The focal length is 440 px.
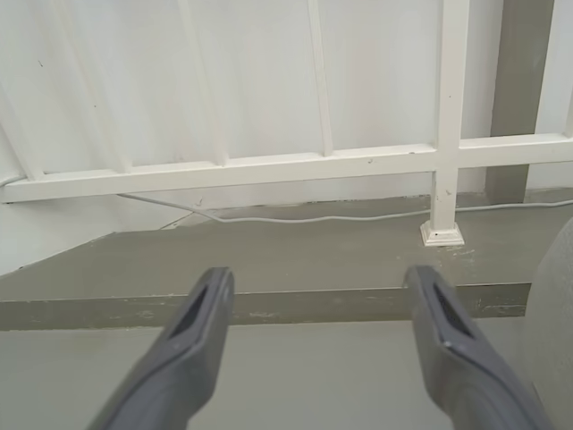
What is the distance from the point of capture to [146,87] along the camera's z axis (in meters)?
1.008

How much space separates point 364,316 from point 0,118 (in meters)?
0.754

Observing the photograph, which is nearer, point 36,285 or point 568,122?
point 568,122

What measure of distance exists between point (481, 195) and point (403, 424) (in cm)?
59.3

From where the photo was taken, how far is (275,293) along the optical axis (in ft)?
2.508

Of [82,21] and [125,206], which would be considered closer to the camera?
[82,21]

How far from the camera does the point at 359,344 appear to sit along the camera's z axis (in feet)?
2.355

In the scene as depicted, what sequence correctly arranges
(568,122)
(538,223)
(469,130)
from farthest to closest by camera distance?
(469,130)
(538,223)
(568,122)

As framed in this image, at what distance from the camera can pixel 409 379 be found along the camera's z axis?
639mm

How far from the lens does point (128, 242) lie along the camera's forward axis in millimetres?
1007

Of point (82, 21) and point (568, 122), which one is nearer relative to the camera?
point (568, 122)

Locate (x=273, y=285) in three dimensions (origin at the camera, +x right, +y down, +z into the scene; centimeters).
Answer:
(-2.3, 12.7, 78.2)

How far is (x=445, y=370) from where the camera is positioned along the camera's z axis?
80 millimetres

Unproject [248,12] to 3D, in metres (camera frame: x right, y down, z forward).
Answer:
(-0.076, -0.406, 0.908)

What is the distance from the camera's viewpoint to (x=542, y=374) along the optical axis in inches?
17.95

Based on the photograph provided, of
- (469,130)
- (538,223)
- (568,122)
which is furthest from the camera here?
(469,130)

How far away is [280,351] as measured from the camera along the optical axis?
0.731 metres

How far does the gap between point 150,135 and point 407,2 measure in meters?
0.623

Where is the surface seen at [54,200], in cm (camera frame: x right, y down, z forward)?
(-50.0, -3.0, 96.3)

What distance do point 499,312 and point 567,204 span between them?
339mm

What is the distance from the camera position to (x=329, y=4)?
2.881 ft

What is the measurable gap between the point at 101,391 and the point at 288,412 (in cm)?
32.1

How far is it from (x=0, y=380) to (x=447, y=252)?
841 mm
